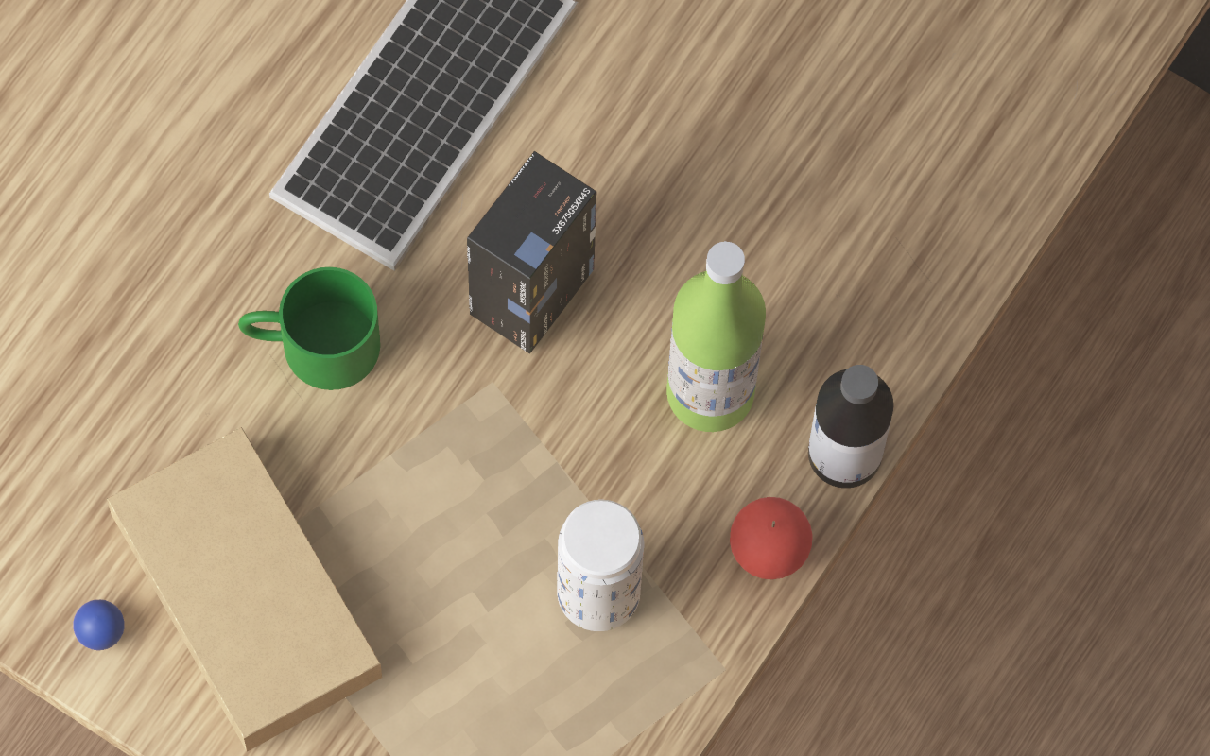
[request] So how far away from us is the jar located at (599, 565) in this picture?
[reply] Looking through the camera, the jar located at (599, 565) is about 3.40 meters away.
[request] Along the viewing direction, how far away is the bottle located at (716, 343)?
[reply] The camera is separated from the bottle located at (716, 343) by 3.42 meters.
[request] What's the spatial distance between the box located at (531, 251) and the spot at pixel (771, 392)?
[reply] Going straight from the box located at (531, 251) to the spot at pixel (771, 392) covers 0.28 meters.
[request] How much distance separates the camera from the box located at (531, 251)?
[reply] The camera is separated from the box located at (531, 251) by 3.47 meters.
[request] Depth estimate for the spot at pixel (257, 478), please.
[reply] From the viewpoint of this photo, the spot at pixel (257, 478) is 3.54 meters away.
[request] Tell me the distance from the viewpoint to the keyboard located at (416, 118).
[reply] Relative to the camera, the keyboard located at (416, 118) sits at a depth of 3.69 meters.
